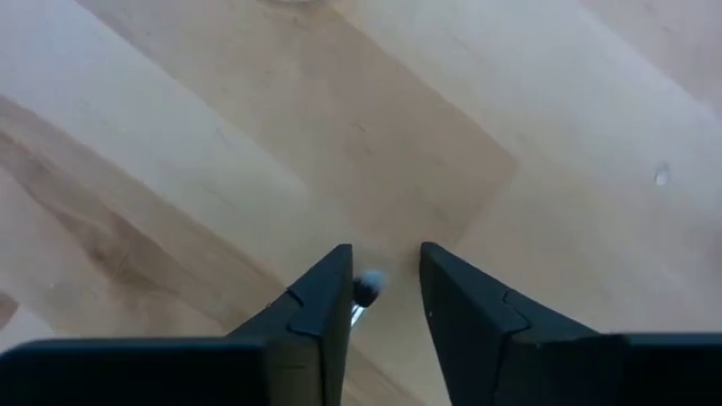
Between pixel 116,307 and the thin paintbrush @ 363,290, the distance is 0.078m.
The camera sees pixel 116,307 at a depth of 0.114m.
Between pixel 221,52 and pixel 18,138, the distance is 0.068m.
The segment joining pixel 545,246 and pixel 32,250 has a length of 0.157m.
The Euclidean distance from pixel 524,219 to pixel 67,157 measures 0.137m.
